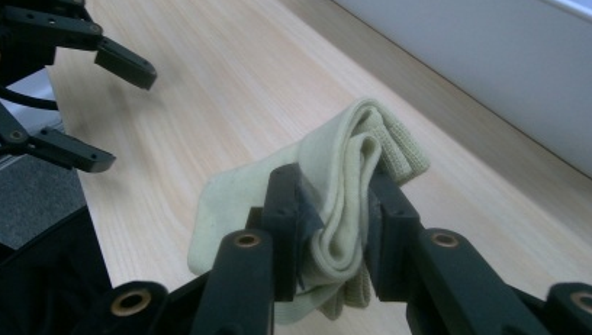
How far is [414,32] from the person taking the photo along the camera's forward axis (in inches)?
8.02

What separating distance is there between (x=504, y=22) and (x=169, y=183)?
20.9 centimetres

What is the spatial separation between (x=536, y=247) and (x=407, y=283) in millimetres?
124

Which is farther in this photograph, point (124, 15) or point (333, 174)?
point (124, 15)

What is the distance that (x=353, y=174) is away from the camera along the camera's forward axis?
8.7cm

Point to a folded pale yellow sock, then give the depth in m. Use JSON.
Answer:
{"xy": [338, 161], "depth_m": 0.086}

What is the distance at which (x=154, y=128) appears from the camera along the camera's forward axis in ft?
0.781

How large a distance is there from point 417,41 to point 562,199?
124 millimetres

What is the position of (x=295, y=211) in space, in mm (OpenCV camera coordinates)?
(0, 10, 74)

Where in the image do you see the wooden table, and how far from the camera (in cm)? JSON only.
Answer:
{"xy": [229, 74], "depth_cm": 25.1}

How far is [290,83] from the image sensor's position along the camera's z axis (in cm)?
23.5

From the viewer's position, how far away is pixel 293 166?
0.322 ft

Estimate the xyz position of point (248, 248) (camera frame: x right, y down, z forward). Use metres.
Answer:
(-0.010, 0.017, 0.065)

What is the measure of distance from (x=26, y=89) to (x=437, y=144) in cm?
128.5

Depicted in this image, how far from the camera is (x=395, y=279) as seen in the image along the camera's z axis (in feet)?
0.244

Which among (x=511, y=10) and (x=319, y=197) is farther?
(x=511, y=10)

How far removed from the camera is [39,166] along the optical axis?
1.012m

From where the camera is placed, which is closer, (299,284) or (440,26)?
(299,284)

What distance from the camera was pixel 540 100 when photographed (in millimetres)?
156
